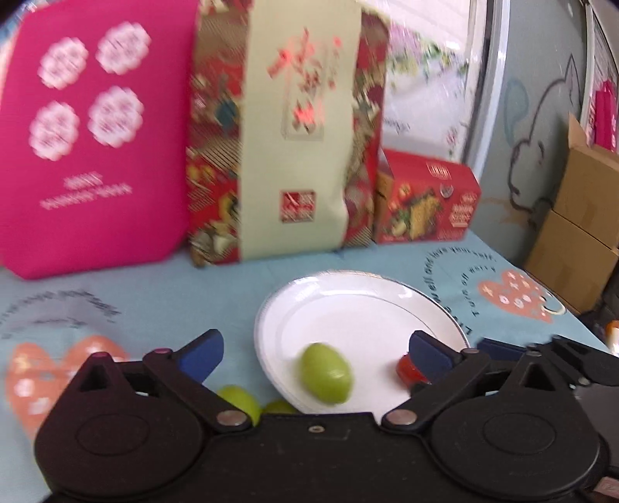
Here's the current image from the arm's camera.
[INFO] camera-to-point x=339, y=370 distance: 0.205m
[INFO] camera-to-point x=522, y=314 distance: 0.345m
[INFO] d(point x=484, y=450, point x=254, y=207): 0.314m
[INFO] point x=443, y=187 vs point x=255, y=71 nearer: Point x=255, y=71
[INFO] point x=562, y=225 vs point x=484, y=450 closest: Point x=484, y=450
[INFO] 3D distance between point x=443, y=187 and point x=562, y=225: 0.818m
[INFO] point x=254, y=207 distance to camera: 0.320m
